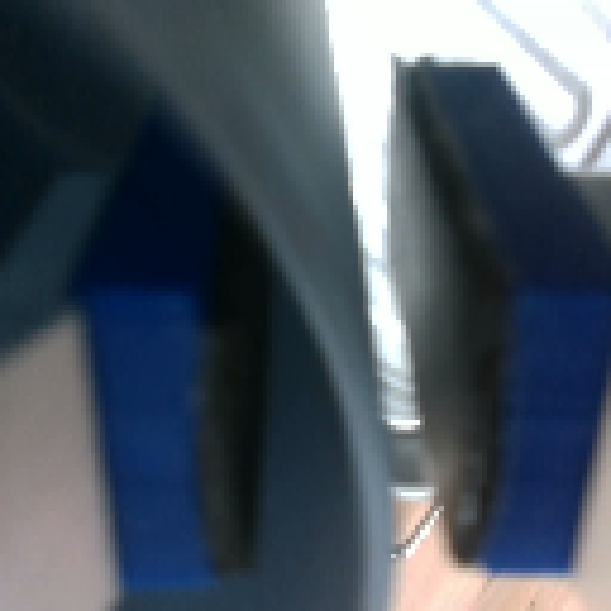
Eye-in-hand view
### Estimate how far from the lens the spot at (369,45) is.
228 millimeters

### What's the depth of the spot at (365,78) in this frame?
231 millimeters

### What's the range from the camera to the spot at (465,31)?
227 millimeters

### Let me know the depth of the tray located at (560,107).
248 millimeters

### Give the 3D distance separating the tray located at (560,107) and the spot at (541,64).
20 millimeters

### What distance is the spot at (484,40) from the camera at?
231 millimeters

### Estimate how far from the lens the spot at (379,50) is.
229 millimeters

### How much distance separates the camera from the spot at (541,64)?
236 millimeters

